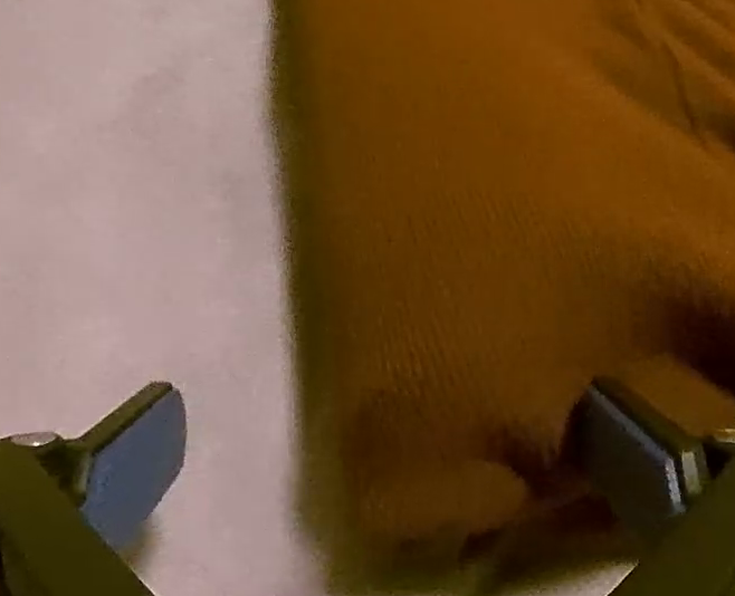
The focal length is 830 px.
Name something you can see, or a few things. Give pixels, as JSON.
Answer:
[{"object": "rust-brown garment", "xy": [554, 172]}]

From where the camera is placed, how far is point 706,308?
6.31 inches

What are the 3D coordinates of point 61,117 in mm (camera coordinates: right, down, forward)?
(-95, -54, 242)

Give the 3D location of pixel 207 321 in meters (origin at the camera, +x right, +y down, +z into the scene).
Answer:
(-0.042, 0.007, 0.217)

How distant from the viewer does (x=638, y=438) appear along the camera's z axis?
0.377 feet

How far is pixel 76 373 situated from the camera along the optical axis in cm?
19.8

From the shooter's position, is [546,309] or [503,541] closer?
[546,309]

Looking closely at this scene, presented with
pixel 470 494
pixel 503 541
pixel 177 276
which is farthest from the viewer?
pixel 177 276

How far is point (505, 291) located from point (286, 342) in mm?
79

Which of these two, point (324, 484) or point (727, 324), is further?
point (324, 484)

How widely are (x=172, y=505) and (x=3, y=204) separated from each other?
9.8 cm

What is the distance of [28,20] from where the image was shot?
0.852ft

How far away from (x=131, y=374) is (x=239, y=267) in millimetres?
46

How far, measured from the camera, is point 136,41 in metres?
0.27

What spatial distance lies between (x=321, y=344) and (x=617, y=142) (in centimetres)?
9.4

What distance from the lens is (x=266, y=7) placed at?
0.972ft

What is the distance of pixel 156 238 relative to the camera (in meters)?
0.23

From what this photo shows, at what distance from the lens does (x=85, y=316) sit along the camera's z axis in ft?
0.68
